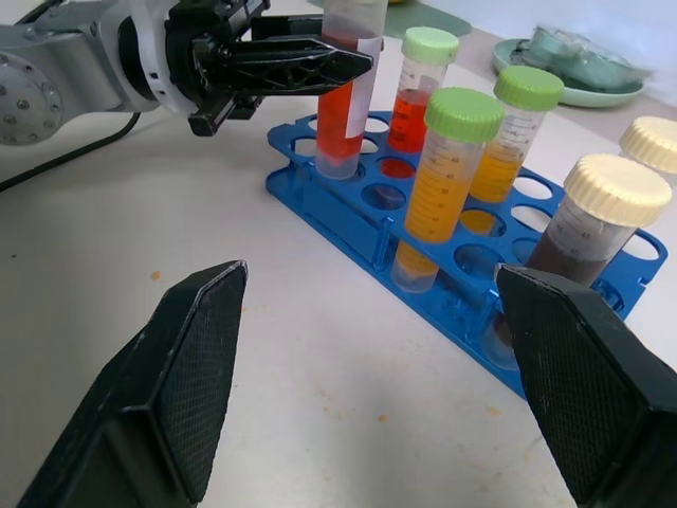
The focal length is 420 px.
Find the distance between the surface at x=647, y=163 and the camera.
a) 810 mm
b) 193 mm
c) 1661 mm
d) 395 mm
b
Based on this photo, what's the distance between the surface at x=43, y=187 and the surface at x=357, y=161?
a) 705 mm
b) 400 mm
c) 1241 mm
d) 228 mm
d
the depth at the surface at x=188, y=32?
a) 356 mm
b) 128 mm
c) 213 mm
c
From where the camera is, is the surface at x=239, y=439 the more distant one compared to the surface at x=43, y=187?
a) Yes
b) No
b
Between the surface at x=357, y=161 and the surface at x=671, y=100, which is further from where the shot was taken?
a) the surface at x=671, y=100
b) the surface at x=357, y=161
a
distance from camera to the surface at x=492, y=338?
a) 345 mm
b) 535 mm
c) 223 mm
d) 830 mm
c
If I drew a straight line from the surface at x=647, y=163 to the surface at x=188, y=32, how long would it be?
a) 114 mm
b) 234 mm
b
